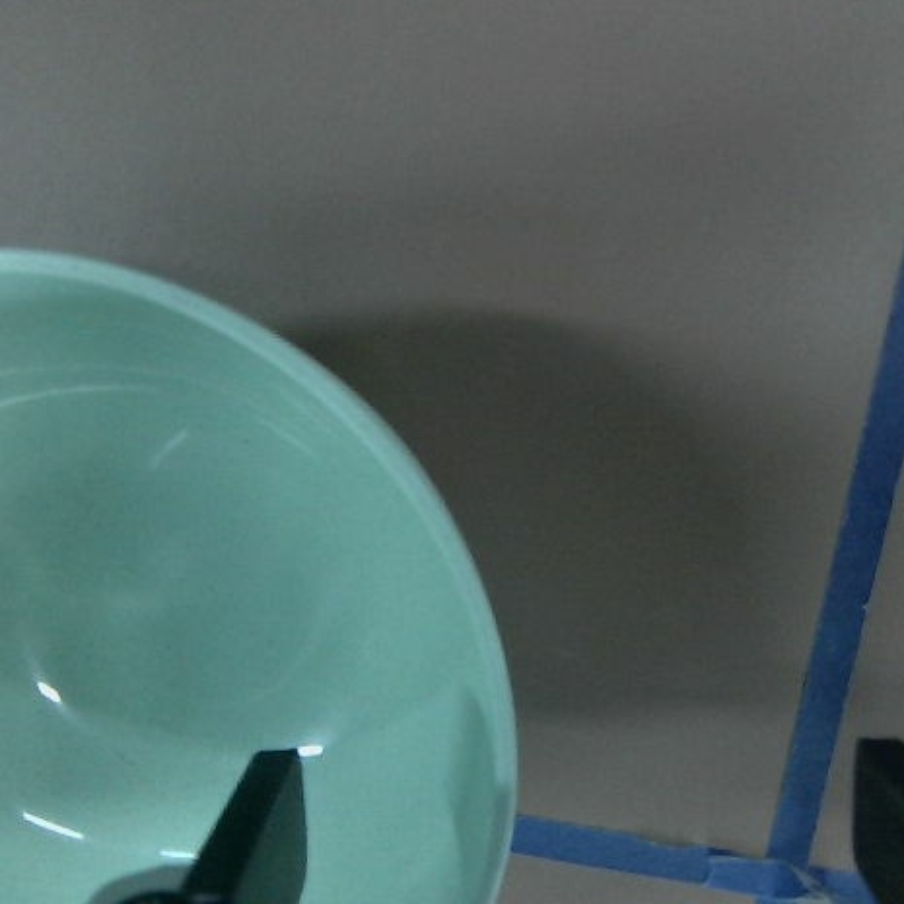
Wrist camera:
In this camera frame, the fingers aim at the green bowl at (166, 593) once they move up.
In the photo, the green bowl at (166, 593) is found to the left of the gripper.
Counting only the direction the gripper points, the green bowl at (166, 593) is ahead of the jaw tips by 1.4 inches.
